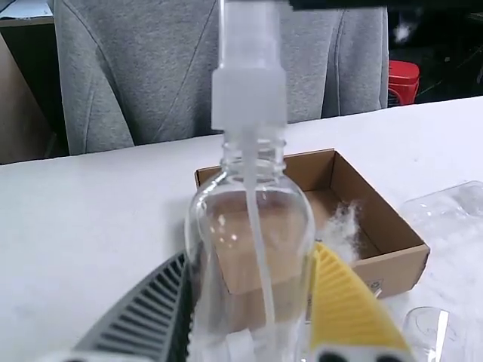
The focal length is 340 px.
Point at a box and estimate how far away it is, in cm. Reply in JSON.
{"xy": [395, 254], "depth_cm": 25.5}
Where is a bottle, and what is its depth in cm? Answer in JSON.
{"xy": [250, 228], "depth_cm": 10.3}
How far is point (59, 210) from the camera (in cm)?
39.8
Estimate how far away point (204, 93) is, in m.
0.505
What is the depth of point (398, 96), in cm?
179.6
